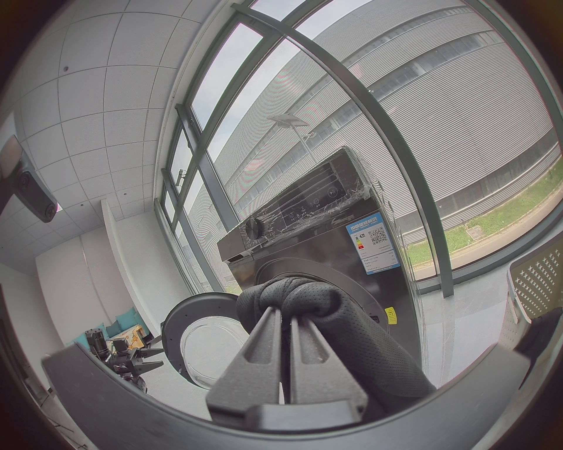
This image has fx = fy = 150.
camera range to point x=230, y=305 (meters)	0.489
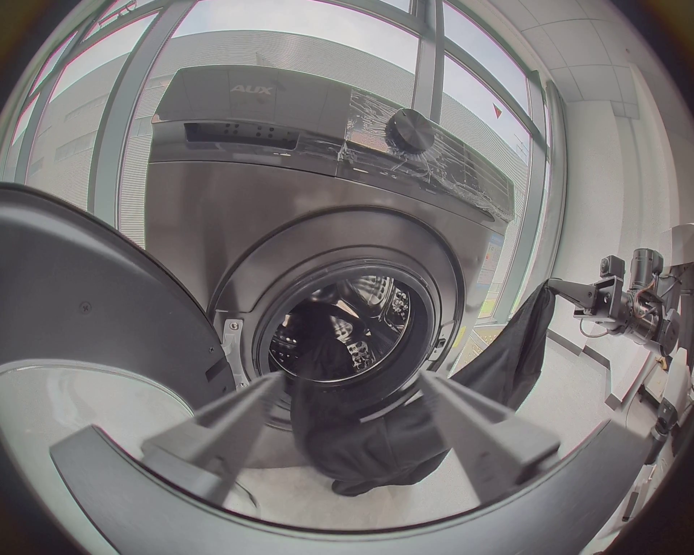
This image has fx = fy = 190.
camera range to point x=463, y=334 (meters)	0.367
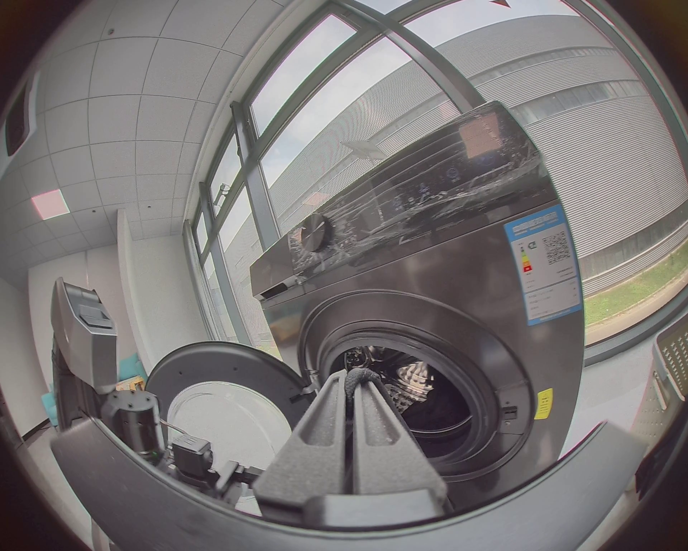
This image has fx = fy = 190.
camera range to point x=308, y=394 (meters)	0.381
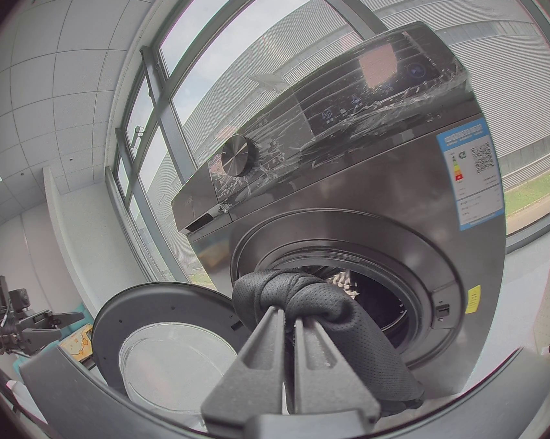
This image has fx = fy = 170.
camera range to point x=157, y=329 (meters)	0.275
